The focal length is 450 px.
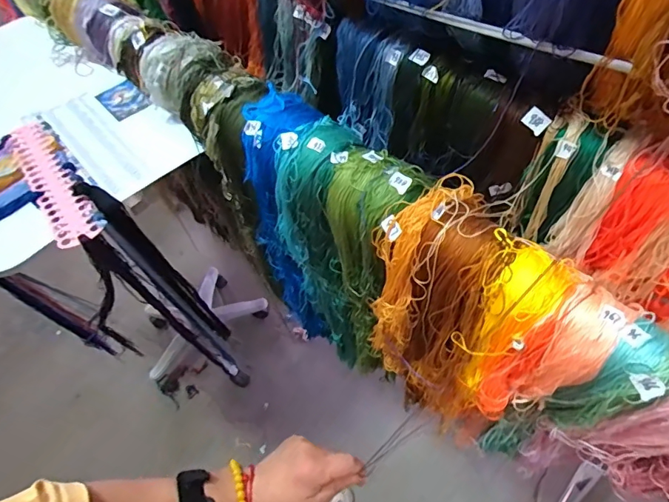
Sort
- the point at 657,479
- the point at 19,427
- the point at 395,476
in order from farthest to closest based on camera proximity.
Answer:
the point at 19,427
the point at 395,476
the point at 657,479

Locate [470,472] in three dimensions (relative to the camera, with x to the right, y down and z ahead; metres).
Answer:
(0.383, 0.621, 1.225)

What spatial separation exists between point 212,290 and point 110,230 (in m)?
0.923

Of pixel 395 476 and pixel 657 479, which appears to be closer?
pixel 657 479

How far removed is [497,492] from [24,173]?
1.275m

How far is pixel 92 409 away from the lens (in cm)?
159.0

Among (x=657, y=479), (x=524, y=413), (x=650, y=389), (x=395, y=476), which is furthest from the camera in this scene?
(x=395, y=476)

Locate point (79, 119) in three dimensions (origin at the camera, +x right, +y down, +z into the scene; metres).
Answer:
(-0.408, -0.212, 0.765)

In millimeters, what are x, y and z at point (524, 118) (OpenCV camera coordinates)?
(214, -149, 486)

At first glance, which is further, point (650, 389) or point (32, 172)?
point (32, 172)

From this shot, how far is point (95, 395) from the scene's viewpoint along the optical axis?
5.203ft

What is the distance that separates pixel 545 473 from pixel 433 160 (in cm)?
109.4

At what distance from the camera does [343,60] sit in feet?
2.065

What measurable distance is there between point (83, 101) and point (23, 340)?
1216 millimetres

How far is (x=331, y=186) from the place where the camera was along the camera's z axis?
51.8 cm

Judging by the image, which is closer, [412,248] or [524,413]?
[412,248]

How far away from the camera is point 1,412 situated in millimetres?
1535

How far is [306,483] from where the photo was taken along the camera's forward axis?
408mm

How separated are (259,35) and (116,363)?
1278 millimetres

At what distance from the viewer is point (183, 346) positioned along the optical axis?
1456 mm

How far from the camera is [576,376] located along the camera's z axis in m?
0.398

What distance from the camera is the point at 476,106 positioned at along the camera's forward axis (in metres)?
0.522

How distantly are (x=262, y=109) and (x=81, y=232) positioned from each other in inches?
11.42
